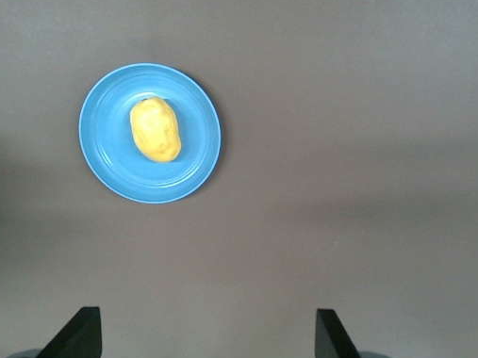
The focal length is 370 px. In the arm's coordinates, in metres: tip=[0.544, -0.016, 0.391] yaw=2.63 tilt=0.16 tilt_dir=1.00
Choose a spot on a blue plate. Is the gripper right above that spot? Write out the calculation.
Blue plate: pixel (138, 178)
Spot straight below the gripper: (228, 152)
Gap right in the image ~ -0.135 m
Gap up in the image ~ -0.037 m
Image right, in the arm's axes = (cos(yaw), sin(yaw)) = (cos(2.63), sin(2.63)) = (-0.872, 0.490)
Image up, in the arm's axes = (-sin(yaw), cos(yaw)) = (-0.490, -0.872)
Move = gap right * image right + gap up * image up = -0.135 * (-0.872, 0.490) + (-0.037) * (-0.490, -0.872) = (0.136, -0.034) m
Goal = tip + move = (0.544, -0.016) + (0.136, -0.034) = (0.680, -0.050) m
Distance to move = sqrt(0.136**2 + (-0.034)**2) = 0.140 m
Lined up (within 0.02 m)? 0.140 >= 0.02, so no
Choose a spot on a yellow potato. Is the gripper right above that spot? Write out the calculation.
Yellow potato: pixel (155, 130)
Spot straight below the gripper: (228, 152)
Gap right in the image ~ -0.095 m
Gap up in the image ~ 0.040 m
Image right, in the arm's axes = (cos(yaw), sin(yaw)) = (cos(2.63), sin(2.63)) = (-0.872, 0.490)
Image up, in the arm's axes = (-sin(yaw), cos(yaw)) = (-0.490, -0.872)
Move = gap right * image right + gap up * image up = -0.095 * (-0.872, 0.490) + 0.040 * (-0.490, -0.872) = (0.063, -0.081) m
Goal = tip + move = (0.544, -0.016) + (0.063, -0.081) = (0.607, -0.097) m
Distance to move = sqrt(0.063**2 + (-0.081)**2) = 0.103 m
Lined up (within 0.02 m)? 0.103 >= 0.02, so no
